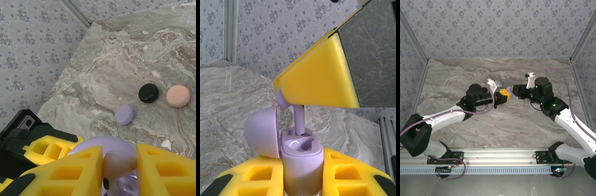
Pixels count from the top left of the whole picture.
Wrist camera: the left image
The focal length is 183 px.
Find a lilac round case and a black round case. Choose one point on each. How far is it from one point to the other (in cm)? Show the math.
Lilac round case: at (125, 114), depth ~ 42.7 cm
Black round case: at (148, 92), depth ~ 42.0 cm
Offset in the image plane ~ 7.4 cm
Depth offset = 42.7 - 42.0 = 0.7 cm
Total distance = sqrt(offset in the image plane**2 + depth offset**2) = sqrt(7.4**2 + 0.7**2) = 7.4 cm
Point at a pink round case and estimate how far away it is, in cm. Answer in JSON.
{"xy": [178, 95], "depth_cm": 37.4}
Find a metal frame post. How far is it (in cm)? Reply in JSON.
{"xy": [63, 0], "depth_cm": 78.0}
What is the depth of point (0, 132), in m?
0.151
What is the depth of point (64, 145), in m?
0.127
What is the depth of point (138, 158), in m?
0.084
